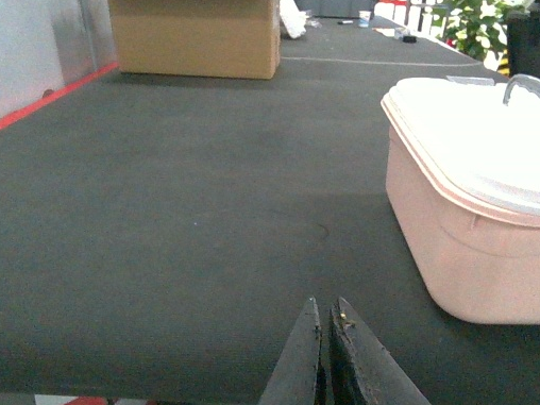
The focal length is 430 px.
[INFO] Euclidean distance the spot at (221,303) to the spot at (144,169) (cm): 35.8
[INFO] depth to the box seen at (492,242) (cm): 32.6
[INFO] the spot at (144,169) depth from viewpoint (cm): 71.5
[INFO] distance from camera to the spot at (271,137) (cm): 85.0
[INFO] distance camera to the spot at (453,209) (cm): 34.2
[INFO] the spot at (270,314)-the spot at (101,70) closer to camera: spot at (270,314)
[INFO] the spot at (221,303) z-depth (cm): 43.3
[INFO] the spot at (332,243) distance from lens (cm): 52.0
